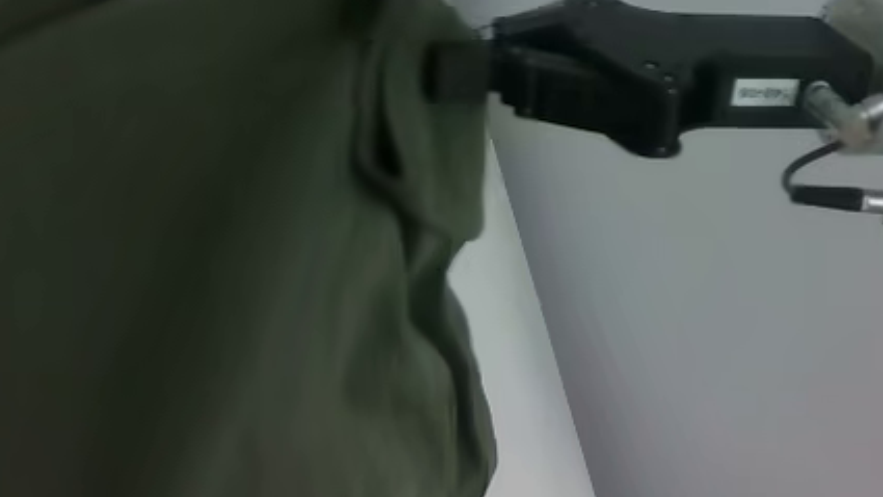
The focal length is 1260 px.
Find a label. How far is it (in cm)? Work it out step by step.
Location: (751, 92)
Edge pixels: (732, 93), (798, 93)
Apparent span = 798 - 732 = 66 px
Real span ≈ 2.4 cm
Depth = focal length × real span / apparent span = 1260 × 2.4 / 66 = 45.8 cm
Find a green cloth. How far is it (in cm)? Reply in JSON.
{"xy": [136, 238], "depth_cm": 35.4}
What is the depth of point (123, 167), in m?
0.36
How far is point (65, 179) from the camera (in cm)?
34.4
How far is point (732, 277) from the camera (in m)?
0.82
